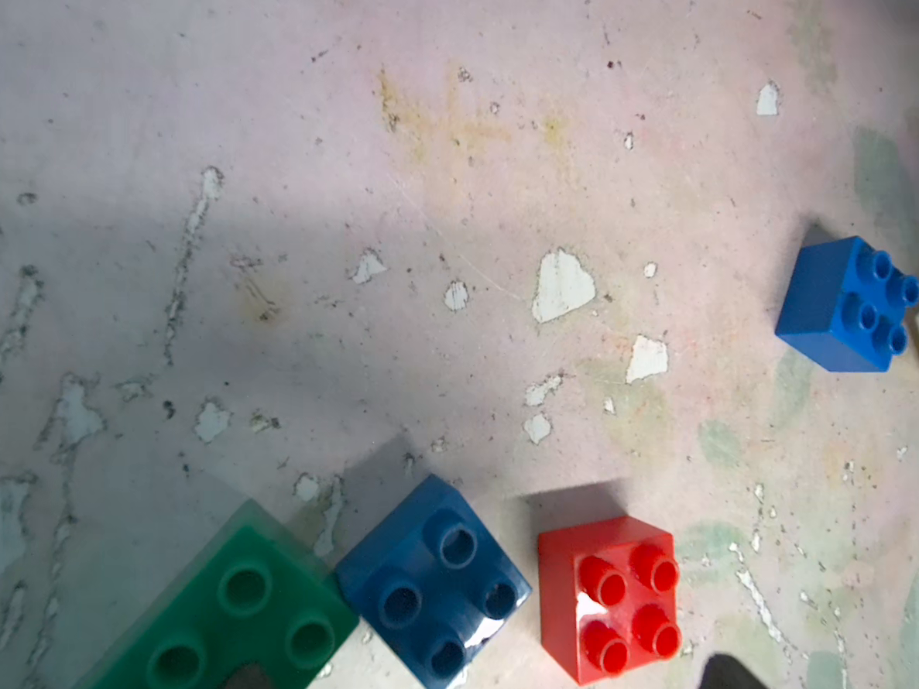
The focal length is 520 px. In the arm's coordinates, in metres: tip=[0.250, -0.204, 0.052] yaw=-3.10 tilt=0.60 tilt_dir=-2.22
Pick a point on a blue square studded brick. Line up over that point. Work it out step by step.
Blue square studded brick: at (432, 582)
Going straight down, the gripper lands at: (448, 614)
Gap right in the picture ≈ -0.003 m
Gap up in the picture ≈ 0.006 m
Picture right, in the arm's axes = (cos(yaw), sin(yaw)) = (cos(-3.10), sin(-3.10)) = (-0.999, -0.042)
Picture up, in the arm's axes = (-sin(yaw), cos(yaw)) = (0.042, -0.999)
Move = gap right · picture right + gap up · picture up = -0.003 · (-0.999, -0.042) + 0.006 · (0.042, -0.999) = (0.003, -0.006) m
Target = tip + move = (0.250, -0.204) + (0.003, -0.006) = (0.253, -0.210) m
Length of the move = √(0.003² + (-0.006)²) = 0.007 m
Lined up before moving (within 0.02 m)? 0.007 < 0.02, so yes
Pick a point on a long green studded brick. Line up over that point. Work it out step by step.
Long green studded brick: at (246, 608)
Going straight down, the gripper lands at: (448, 614)
Gap right in the picture ≈ -0.040 m
Gap up in the picture ≈ 0.010 m
Picture right, in the arm's axes = (cos(yaw), sin(yaw)) = (cos(-3.10), sin(-3.10)) = (-0.999, -0.042)
Picture up, in the arm's axes = (-sin(yaw), cos(yaw)) = (0.042, -0.999)
Move = gap right · picture right + gap up · picture up = -0.040 · (-0.999, -0.042) + 0.010 · (0.042, -0.999) = (0.040, -0.008) m
Target = tip + move = (0.250, -0.204) + (0.040, -0.008) = (0.290, -0.212) m
Length of the move = √(0.040² + (-0.008)²) = 0.041 m
Lined up before moving (within 0.02 m)? 0.041 ≥ 0.02, so no
